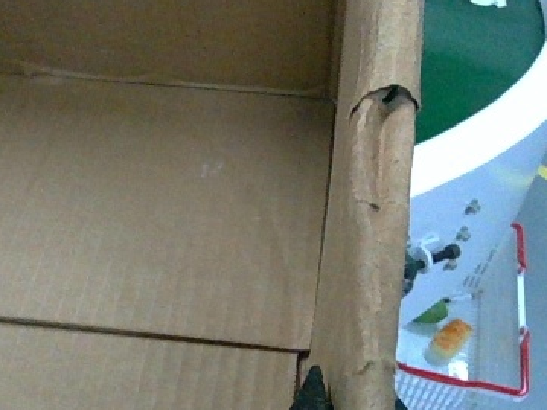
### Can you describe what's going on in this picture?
The camera looks down into an empty cardboard box, with the tips of a dark gripper at the bottom edge holding onto one of its worn sides. To the right there is a round-edged surface with a green top and white rim, and below it a clear basket with a few items inside.

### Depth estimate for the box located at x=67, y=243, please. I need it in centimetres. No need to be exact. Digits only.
29

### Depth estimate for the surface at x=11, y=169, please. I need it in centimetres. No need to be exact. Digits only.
30

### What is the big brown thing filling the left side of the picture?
An open cardboard box

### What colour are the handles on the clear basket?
The handles are red.

